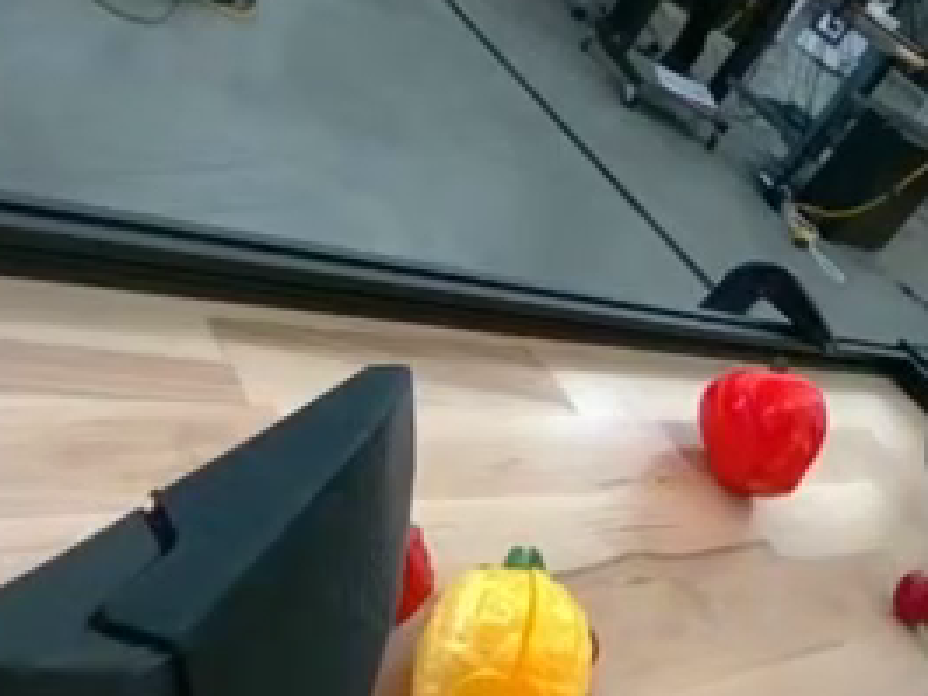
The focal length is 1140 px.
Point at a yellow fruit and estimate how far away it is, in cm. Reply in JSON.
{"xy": [506, 648], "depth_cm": 28.2}
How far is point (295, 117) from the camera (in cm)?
275.3
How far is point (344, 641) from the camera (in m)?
0.08
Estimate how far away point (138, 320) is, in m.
0.37
